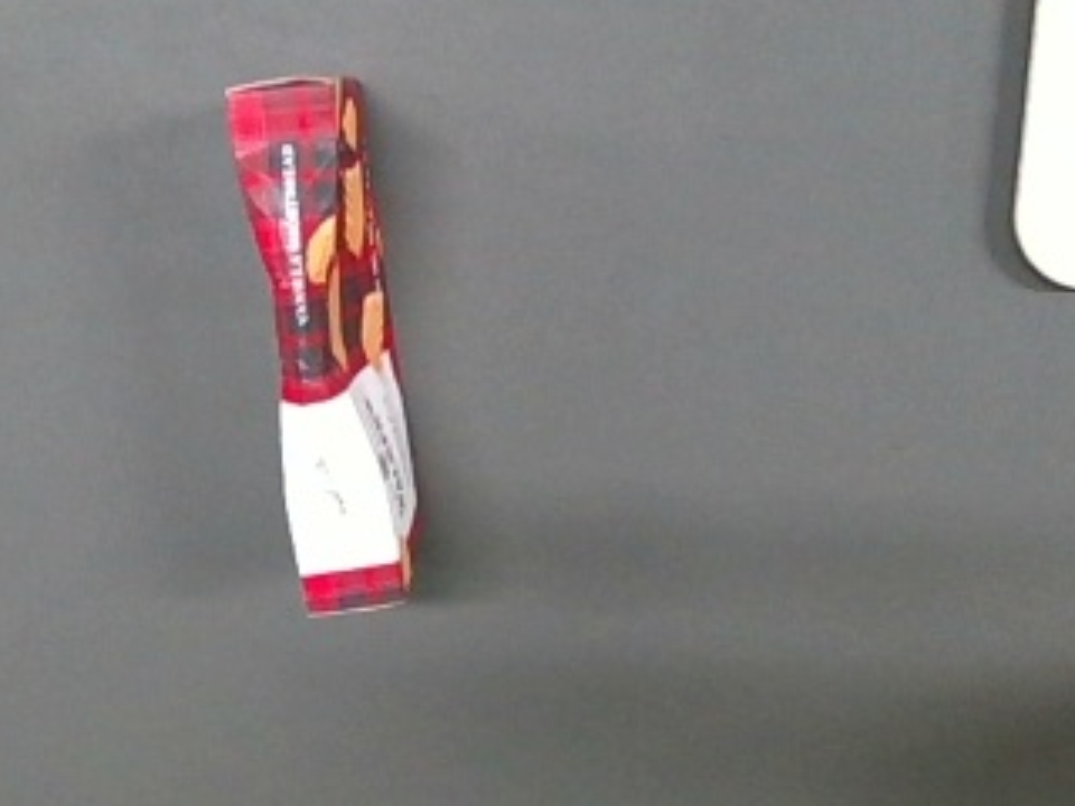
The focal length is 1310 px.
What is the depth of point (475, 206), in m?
0.592
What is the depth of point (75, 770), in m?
0.666
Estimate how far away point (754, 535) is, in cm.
62.6
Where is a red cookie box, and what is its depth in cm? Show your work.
Position in the image: (337, 347)
Opposite edges: (289, 77), (369, 605)
Apparent span = sqrt((369 - 289)^2 + (605 - 77)^2) = 534 px
Real span: about 21.1 cm
Distance from the camera = focal length * real span / apparent span = 1310 * 21.1 / 534 = 51.8 cm
